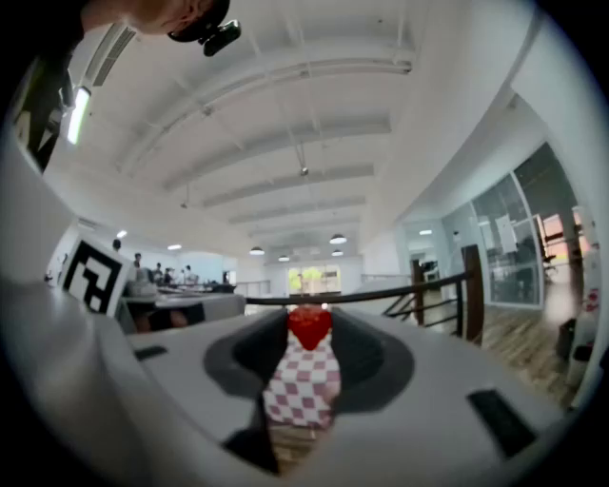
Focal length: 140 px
Query: Looking at this photo, what's the depth of the surface at x=220, y=146? [meters] Just the number.
Result: 2.49
Query: In the actual world, the surface at x=271, y=125 is how far from the surface at x=234, y=146? [meters] Just the number.
Result: 0.98
Query: whats closer to the camera the surface at x=397, y=193 or the surface at x=382, y=178
Result: surface at x=397, y=193
Query: For this image, is the camera closer to the surface at x=258, y=219 or not, when compared with the surface at x=271, y=125?
Result: no
Query: Report the depth value at the surface at x=421, y=126. [meters] Just the number.
Result: 1.32
Query: is the surface at x=234, y=146 further away than 1 m from cam
Result: yes
